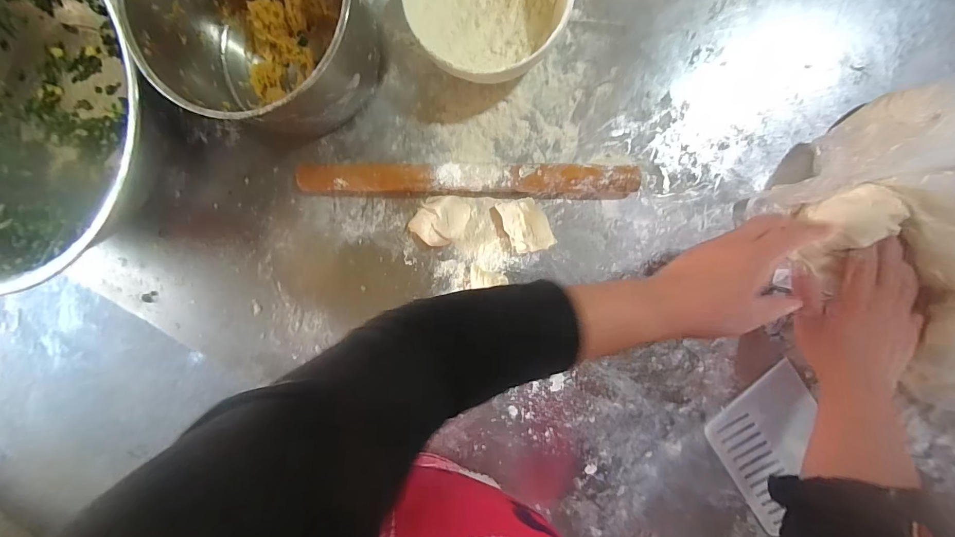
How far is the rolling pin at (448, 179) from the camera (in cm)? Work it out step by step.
Edges: (295, 181), (640, 181)
Physical span ≈ 38.0 cm
Span in pixels = 640 - 295 = 345 px
Focal length ≈ 400 px
Depth = focal length · physical span / span in pixels = 400 · 38.0 / 345 = 44.1 cm
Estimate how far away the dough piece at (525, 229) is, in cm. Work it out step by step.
Edges: (514, 200), (535, 252)
Physical span ≈ 6.2 cm
Span in pixels = √((535 - 514)² + (252 - 200)²) = 56 px
Depth = focal length · physical span / span in pixels = 400 · 6.2 / 56 = 44.3 cm
